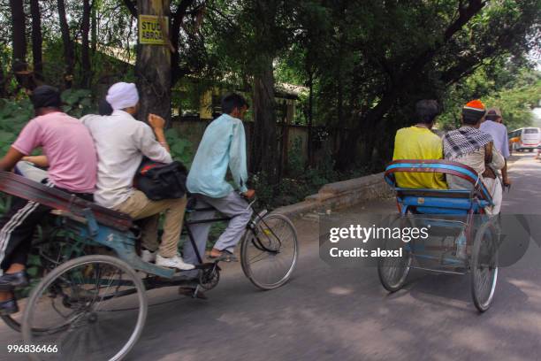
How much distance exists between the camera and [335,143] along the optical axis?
1477 centimetres

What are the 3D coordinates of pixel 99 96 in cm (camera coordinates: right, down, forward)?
(-245, -121, 667)

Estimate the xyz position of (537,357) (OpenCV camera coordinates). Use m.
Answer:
(1.89, 1.26, 3.29)

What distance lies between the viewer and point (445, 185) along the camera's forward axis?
14.5 feet

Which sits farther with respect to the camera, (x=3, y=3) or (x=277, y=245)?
(x=3, y=3)

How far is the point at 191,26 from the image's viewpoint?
30.9 feet

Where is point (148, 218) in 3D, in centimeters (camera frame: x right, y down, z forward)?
(-98, 31, 371)

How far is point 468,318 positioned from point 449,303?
1.19 ft

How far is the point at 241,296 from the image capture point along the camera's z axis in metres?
4.48

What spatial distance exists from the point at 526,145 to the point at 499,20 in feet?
96.4

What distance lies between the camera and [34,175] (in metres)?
3.28

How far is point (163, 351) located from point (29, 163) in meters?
1.69

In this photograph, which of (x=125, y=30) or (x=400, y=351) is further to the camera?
(x=125, y=30)

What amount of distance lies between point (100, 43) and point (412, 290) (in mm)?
9570

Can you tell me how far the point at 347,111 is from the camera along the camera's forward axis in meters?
15.0

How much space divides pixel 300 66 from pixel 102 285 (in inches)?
359

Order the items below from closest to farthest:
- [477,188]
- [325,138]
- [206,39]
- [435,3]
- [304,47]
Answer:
[477,188]
[304,47]
[206,39]
[435,3]
[325,138]

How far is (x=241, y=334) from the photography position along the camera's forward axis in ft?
11.9

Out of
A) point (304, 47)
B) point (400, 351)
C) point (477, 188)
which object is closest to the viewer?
point (400, 351)

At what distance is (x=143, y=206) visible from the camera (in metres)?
3.43

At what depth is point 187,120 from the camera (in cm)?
966

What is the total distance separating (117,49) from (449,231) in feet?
31.2

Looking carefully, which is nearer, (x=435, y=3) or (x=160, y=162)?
(x=160, y=162)
